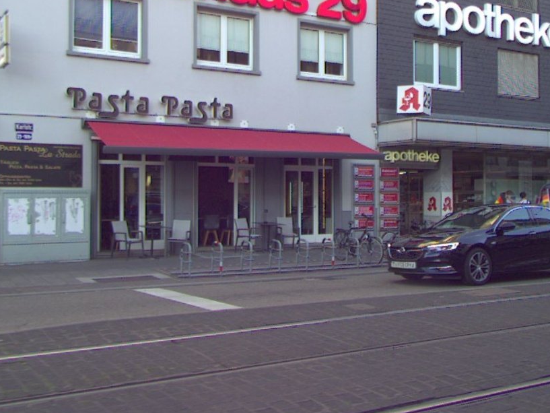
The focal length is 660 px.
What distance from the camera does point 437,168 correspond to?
22133mm

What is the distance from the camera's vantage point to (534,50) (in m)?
24.5

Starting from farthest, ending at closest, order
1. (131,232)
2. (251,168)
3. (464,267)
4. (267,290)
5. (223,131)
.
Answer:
1. (251,168)
2. (223,131)
3. (131,232)
4. (464,267)
5. (267,290)

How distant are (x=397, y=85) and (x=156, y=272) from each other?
407 inches

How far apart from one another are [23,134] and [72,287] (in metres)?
5.43

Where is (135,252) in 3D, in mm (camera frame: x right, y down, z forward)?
(-3418, 1071, 16142)

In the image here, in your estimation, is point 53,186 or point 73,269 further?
point 53,186

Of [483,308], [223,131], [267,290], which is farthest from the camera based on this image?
[223,131]

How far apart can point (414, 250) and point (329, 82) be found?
28.5 ft

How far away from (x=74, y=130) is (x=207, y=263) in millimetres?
4601

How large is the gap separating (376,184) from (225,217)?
5.09 meters

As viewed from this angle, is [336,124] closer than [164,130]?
No

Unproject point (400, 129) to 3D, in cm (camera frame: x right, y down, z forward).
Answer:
(369, -220, 1962)

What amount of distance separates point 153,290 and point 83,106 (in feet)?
22.2

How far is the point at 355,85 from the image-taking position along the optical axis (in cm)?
2021

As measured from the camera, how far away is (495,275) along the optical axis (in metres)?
12.7

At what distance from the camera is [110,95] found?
52.9 ft

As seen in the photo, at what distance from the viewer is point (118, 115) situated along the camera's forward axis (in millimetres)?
16287

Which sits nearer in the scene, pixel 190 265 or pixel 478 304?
pixel 478 304

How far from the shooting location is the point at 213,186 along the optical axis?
23.1 m

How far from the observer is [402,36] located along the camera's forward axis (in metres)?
21.0

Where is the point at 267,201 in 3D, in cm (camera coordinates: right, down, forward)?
(-22, -14, 1866)

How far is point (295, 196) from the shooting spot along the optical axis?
19.4m
